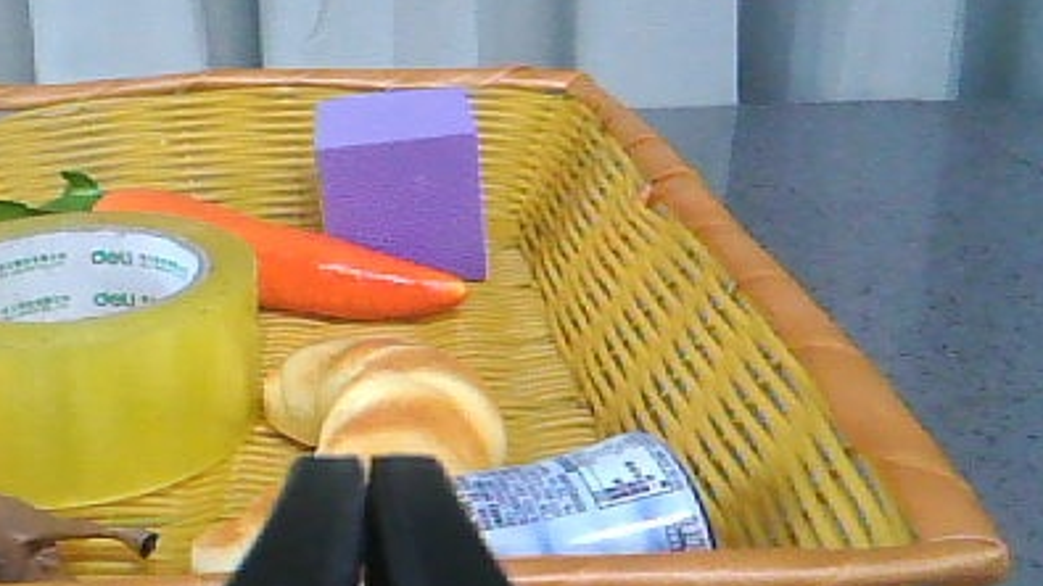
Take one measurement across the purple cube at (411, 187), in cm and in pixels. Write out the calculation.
True size: about 5.8 cm
Endpoints: (320, 194), (481, 182)
Size in the image = sqrt((481 - 320)^2 + (194 - 182)^2) = 161 px
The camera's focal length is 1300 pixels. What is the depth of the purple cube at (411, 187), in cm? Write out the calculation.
Depth = focal length * true size / size in the image = 1300 * 5.8 / 161 = 46.8 cm
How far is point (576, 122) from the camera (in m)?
0.53
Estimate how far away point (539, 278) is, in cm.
48.0
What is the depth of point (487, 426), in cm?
33.1
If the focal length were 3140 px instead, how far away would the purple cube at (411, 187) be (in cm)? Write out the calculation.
Depth = focal length * true size / size in the image = 3140 * 5.8 / 161 = 113.1 cm
